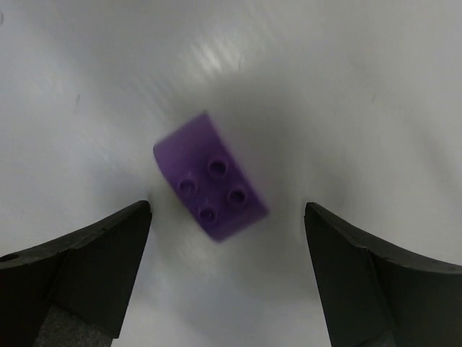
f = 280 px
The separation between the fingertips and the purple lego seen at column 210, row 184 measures 2.5 cm.
